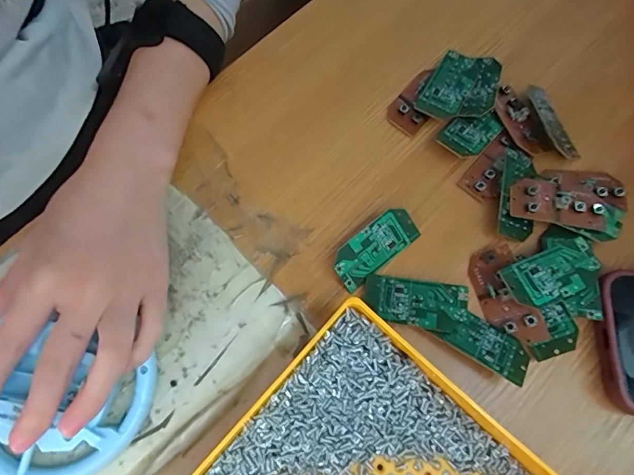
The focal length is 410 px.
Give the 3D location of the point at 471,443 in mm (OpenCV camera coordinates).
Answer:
(81, 109, 216)

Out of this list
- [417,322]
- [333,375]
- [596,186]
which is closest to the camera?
[333,375]

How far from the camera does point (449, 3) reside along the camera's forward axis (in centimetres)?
41.2

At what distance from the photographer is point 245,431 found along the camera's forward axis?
21.2 centimetres

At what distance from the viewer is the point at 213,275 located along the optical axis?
10.20 inches

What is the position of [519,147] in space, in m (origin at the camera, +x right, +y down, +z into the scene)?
(0.142, -0.063, 0.284)

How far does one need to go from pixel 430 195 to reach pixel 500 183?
0.045 metres

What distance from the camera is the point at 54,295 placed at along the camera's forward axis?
20.3 cm

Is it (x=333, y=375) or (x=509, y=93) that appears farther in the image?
(x=509, y=93)

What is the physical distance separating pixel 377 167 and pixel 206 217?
12.5 cm

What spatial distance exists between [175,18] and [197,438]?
0.253 metres

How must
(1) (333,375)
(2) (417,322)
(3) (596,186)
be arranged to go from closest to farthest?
(1) (333,375), (2) (417,322), (3) (596,186)

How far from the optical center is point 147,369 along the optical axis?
9.03 inches

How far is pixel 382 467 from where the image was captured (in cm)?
21.6

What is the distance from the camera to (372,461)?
215 millimetres

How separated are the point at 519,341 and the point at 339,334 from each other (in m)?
0.113

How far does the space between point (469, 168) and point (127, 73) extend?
0.232 m

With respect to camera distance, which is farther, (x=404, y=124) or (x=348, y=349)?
(x=404, y=124)

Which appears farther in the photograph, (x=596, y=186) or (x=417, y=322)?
(x=596, y=186)

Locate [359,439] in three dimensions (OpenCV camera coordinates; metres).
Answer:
(0.022, 0.106, 0.214)

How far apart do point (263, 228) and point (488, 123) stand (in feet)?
0.571

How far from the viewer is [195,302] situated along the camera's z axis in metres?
0.254

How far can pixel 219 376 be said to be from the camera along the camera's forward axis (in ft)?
0.787
